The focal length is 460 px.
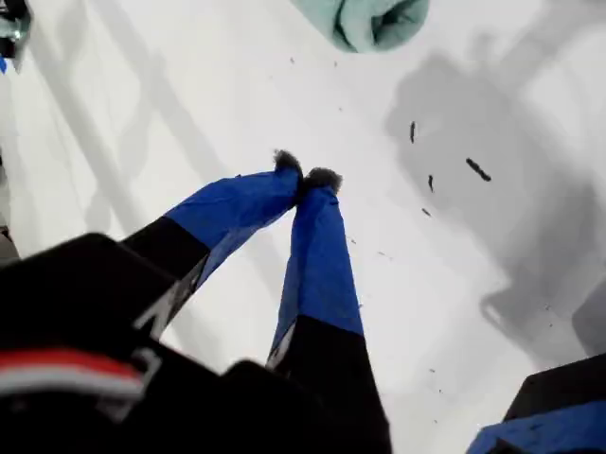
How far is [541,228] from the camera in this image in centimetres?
20.5

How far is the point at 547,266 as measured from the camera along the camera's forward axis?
0.675 ft
